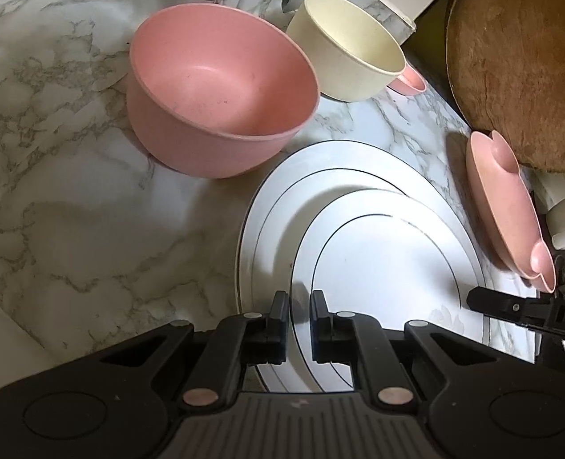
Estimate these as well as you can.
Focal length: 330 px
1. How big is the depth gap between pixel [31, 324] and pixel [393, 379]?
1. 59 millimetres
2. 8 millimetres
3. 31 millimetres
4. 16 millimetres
1
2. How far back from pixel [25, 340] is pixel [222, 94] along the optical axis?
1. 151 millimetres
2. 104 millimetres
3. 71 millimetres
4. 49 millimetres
2
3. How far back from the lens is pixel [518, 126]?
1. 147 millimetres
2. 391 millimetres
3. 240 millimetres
2
